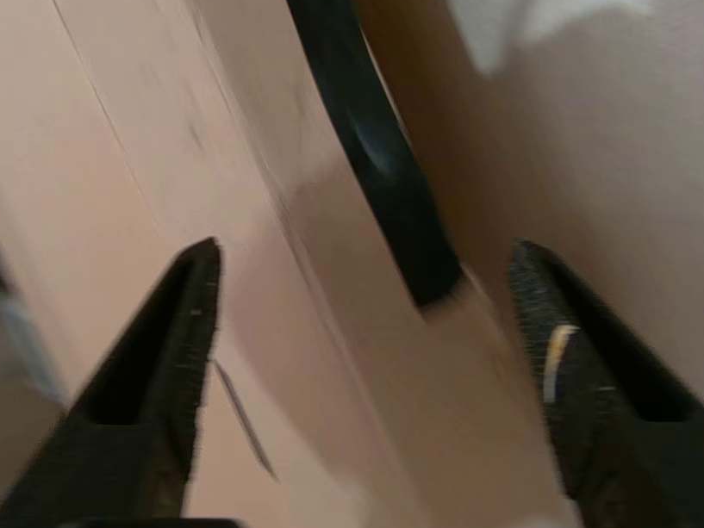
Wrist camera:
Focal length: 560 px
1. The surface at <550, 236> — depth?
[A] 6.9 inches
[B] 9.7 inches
B
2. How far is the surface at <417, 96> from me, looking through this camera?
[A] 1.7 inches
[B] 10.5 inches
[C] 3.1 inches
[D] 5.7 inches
B
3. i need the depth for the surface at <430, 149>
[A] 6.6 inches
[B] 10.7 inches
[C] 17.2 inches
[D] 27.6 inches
B
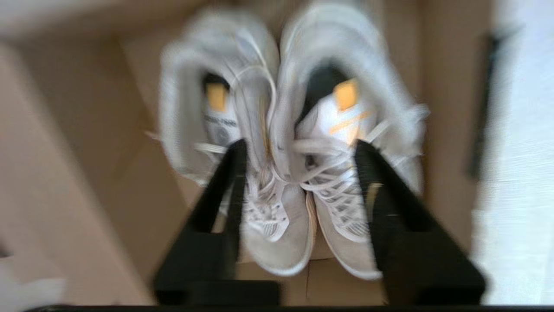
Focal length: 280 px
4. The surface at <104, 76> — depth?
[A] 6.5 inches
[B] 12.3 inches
B
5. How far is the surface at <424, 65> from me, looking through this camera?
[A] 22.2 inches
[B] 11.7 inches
B
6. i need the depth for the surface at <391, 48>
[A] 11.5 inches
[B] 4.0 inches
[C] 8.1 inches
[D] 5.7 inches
A
